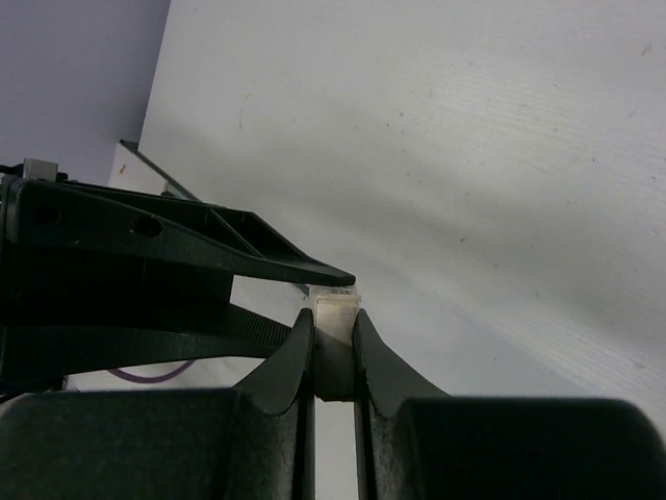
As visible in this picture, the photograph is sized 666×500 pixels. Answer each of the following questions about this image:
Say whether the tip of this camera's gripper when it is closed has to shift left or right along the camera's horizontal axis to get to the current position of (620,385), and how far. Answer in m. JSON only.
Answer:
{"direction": "right", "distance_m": 0.025}

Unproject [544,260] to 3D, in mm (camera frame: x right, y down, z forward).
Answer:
(138, 3, 277)

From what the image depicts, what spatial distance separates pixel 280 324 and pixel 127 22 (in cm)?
66.1

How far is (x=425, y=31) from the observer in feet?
1.10

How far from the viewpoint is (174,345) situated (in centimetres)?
16.5

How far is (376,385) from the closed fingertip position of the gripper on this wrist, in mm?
74

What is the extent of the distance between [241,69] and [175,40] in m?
0.19

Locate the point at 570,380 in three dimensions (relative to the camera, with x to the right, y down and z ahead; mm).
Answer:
(150, 81, 266)

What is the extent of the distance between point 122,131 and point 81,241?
2.165 ft

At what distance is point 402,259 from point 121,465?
326 mm

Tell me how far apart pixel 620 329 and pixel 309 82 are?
35.0 centimetres

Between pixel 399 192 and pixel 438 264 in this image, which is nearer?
pixel 438 264

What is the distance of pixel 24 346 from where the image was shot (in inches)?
5.67

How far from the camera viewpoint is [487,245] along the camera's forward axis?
0.992 feet

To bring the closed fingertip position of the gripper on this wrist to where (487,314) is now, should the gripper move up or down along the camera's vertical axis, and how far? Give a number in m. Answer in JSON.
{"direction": "down", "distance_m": 0.025}

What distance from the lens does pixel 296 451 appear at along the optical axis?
0.221 ft

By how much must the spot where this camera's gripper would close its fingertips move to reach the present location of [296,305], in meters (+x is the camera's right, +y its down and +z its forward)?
(-0.045, 0.033, 0.273)

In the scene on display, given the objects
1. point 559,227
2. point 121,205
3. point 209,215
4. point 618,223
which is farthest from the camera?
point 559,227

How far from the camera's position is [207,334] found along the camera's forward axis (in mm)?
170

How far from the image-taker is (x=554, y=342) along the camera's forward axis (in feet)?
0.89

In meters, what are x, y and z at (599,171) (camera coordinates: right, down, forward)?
(0.164, -0.054, 0.256)

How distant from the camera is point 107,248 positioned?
0.15 m

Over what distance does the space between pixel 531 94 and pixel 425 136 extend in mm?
84

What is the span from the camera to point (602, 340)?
25.5cm

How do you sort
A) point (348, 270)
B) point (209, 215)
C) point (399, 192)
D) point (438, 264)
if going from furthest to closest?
point (348, 270), point (399, 192), point (438, 264), point (209, 215)

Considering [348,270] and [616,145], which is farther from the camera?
[348,270]

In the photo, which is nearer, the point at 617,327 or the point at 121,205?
the point at 121,205
